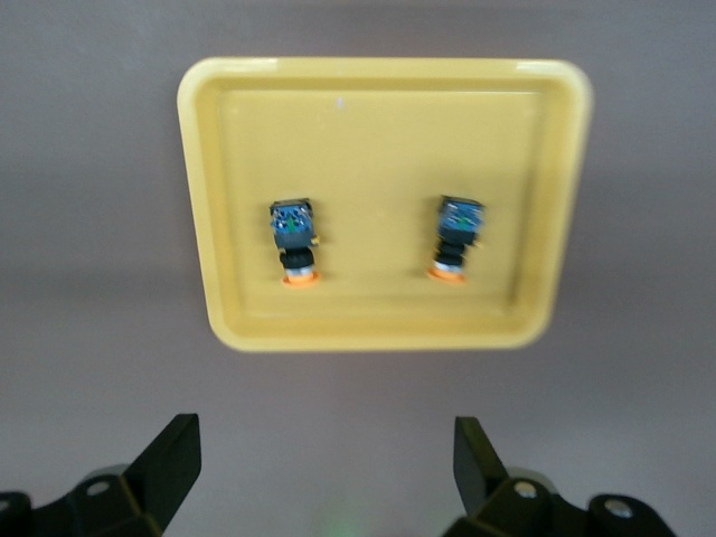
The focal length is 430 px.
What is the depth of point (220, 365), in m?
0.47
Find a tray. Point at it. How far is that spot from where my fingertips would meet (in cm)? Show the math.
Where the fingertips would meet: pixel (332, 427), depth ~ 16.4 cm
Tray: pixel (380, 145), depth ~ 38.7 cm
Forward = object depth - fingertip depth = 38.7 - 16.4 = 22.3 cm
Right of the fingertips ~ 2.9 cm
Down from the fingertips ~ -17.1 cm
Total distance = sqrt(forward**2 + right**2 + down**2) = sqrt(22.3**2 + 2.9**2 + (-17.1)**2) = 28.3 cm
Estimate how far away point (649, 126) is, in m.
0.39
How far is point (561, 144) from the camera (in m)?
0.37
